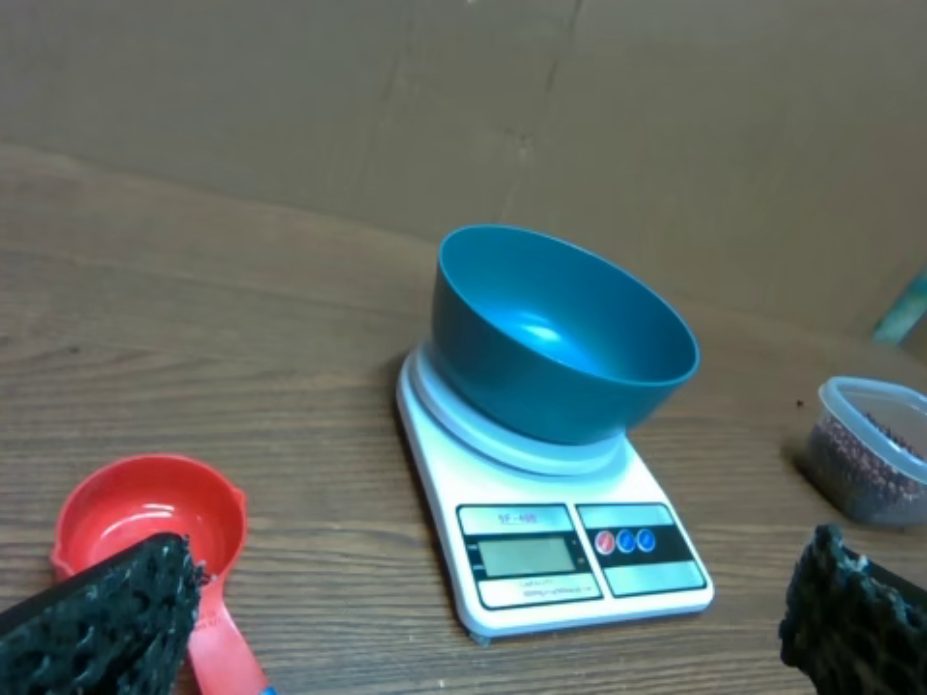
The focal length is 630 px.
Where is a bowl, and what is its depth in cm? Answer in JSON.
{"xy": [589, 325], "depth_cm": 45.6}
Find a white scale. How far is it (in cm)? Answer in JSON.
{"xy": [568, 551], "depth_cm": 32.4}
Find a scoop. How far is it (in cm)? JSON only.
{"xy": [157, 493], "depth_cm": 25.7}
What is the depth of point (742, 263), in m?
0.815
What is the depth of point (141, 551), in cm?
8.4
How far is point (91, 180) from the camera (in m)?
0.489
